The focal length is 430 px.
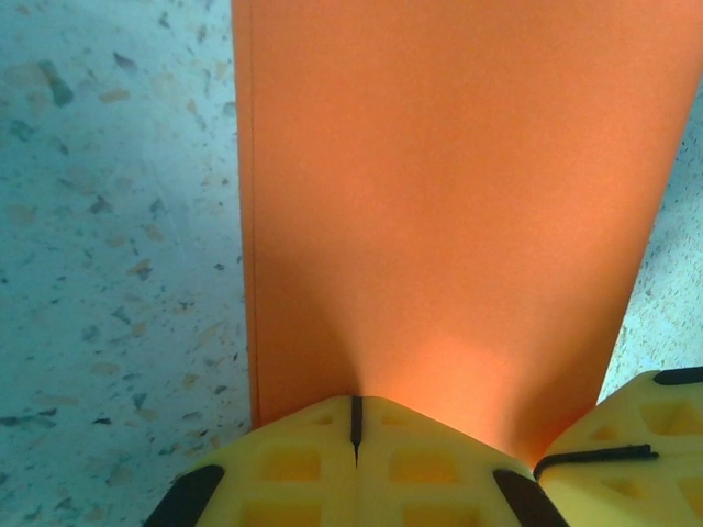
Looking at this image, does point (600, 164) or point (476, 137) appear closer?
point (476, 137)

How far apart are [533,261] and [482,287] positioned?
21 mm

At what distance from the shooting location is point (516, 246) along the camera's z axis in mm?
112

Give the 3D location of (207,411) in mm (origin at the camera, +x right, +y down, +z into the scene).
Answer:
(-25, 26, 73)

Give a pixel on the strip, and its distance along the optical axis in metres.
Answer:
[439,198], 0.090 metres

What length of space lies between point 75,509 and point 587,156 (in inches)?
5.44

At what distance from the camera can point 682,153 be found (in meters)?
0.16

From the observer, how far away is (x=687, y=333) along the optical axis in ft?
0.77

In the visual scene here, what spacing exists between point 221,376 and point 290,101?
0.153 ft

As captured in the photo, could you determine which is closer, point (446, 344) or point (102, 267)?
point (102, 267)

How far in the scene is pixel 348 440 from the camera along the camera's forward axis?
2.77 inches

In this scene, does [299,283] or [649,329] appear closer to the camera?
[299,283]

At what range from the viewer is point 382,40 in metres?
0.07

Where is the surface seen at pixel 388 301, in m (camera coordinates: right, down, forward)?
(0.008, 0.008, 0.090)

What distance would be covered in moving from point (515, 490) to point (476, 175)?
0.206 ft

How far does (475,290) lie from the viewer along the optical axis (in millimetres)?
108

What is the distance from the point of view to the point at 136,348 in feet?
0.21

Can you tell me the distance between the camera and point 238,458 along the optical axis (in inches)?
2.56
